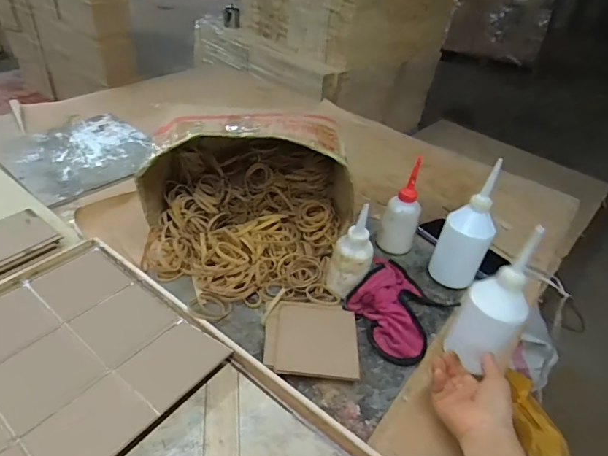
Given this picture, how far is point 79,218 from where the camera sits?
0.700 m

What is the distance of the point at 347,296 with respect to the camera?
59.9 centimetres

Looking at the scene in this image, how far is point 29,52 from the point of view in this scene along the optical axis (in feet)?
4.773

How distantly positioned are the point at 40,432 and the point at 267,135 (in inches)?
17.46

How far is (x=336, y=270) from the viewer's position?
0.597m

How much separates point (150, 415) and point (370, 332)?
301mm

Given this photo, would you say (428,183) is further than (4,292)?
Yes

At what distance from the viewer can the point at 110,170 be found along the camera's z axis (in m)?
0.853

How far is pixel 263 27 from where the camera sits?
207.5 cm

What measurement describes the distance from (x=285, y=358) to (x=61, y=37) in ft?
4.375

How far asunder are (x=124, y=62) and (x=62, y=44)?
0.287 m

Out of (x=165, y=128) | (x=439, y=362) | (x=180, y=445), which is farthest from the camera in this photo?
(x=165, y=128)

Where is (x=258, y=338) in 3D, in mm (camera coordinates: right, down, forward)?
(-62, 151, 550)

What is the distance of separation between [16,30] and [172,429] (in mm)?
1619

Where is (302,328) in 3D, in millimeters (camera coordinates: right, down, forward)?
(-2, 135, 546)

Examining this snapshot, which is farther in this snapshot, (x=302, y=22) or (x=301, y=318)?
(x=302, y=22)

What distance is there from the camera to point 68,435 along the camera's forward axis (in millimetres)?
417

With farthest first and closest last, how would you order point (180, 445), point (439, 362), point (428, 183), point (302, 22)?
point (302, 22)
point (428, 183)
point (439, 362)
point (180, 445)

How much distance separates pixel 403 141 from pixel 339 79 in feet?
2.560

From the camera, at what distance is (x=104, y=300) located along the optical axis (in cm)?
58.1

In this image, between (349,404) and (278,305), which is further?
(278,305)

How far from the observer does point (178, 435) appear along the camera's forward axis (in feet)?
1.456

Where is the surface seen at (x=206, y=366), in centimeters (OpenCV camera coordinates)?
(-11.6, 16.6, 48.2)
